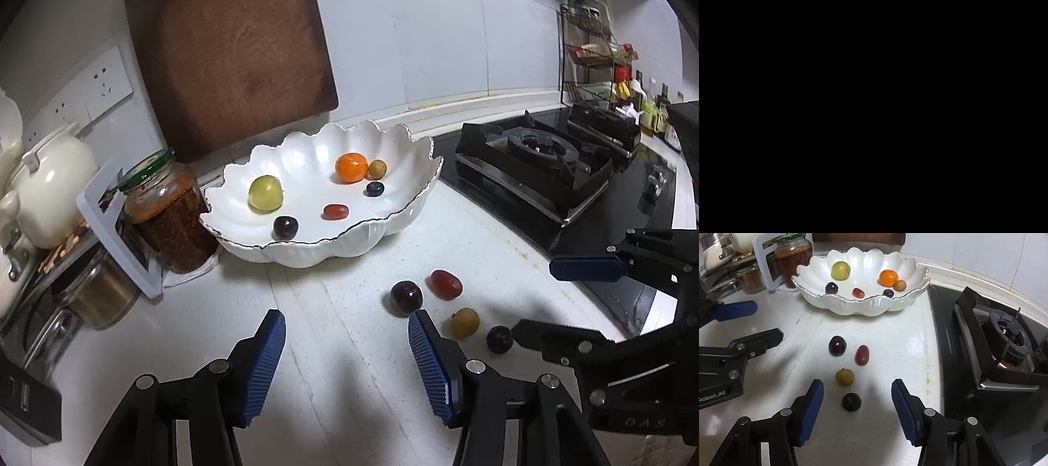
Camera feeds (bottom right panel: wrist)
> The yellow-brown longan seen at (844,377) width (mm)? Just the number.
24
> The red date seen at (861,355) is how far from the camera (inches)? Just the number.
8.0
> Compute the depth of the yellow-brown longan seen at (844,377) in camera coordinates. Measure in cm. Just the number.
17.9
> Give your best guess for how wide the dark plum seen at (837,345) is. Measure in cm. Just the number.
2.5
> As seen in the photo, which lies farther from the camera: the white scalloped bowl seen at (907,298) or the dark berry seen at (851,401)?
white scalloped bowl
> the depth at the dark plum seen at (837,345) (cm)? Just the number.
21.0
